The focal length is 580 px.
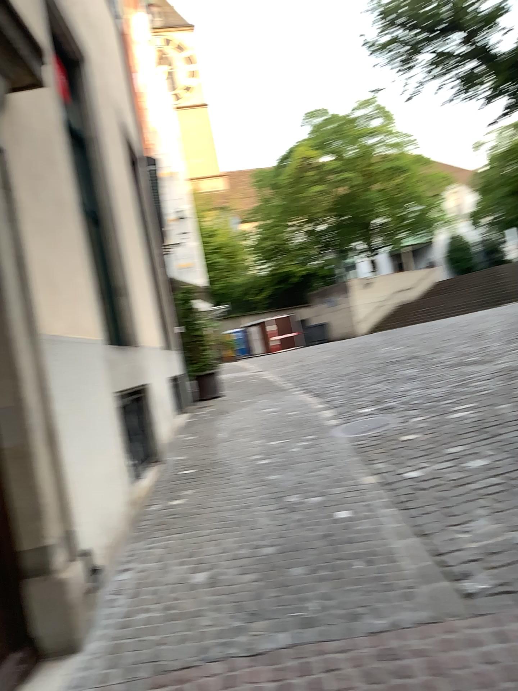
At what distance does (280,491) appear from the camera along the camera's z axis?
447cm

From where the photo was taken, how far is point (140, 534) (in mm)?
4117

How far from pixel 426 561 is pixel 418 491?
1.02 m

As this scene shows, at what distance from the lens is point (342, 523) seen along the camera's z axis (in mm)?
3625

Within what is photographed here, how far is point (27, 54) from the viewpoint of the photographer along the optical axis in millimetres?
3082

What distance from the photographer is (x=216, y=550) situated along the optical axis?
140 inches

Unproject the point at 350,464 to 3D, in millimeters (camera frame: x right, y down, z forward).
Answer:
(760, 1011, 4832)

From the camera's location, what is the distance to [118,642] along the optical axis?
2.73m

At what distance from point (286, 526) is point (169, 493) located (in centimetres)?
156

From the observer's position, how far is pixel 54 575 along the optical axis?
2.72 m

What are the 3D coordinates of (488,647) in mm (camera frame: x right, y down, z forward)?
(867, 1155, 2191)

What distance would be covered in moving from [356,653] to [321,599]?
1.54ft

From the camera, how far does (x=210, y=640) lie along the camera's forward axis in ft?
8.55

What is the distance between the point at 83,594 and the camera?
2.81m

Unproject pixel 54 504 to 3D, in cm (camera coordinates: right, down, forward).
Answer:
(-101, 79, 284)
